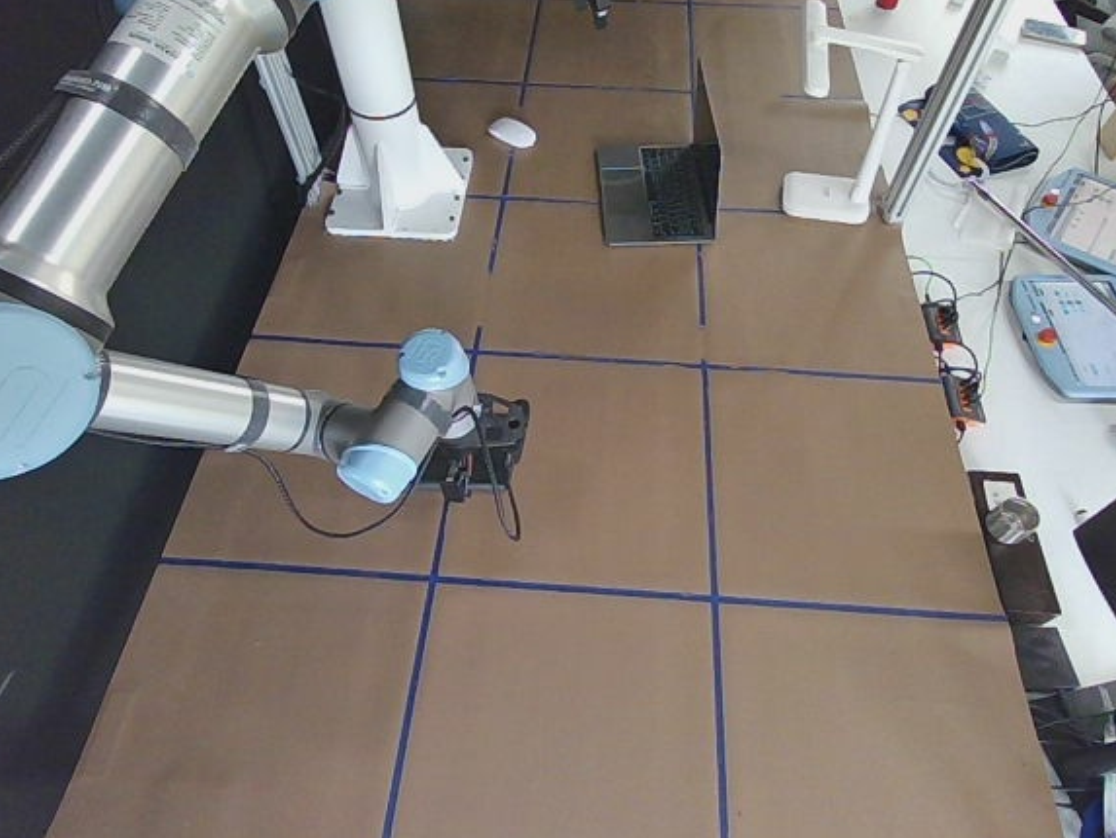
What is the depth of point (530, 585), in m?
1.02
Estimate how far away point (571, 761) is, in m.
0.89
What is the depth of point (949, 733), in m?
0.91
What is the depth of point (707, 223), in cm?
142.9
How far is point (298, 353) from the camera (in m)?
1.26
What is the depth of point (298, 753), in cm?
89.8
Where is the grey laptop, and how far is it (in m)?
(670, 191), 1.493 m
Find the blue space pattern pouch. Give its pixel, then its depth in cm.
(980, 139), 171.9 cm
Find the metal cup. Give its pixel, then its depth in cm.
(1015, 519), 109.2 cm
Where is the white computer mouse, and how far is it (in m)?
(517, 133), 1.568 m
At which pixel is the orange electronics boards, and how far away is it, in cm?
(963, 388), 128.7 cm
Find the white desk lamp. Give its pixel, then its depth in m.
(805, 197), 1.453 m
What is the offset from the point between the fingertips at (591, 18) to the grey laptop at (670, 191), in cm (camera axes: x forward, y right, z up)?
10.2, 16.9, -30.9
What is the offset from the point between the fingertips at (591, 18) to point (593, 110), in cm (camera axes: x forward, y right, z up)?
26.2, 1.2, -7.9
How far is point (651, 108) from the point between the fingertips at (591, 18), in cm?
31.6
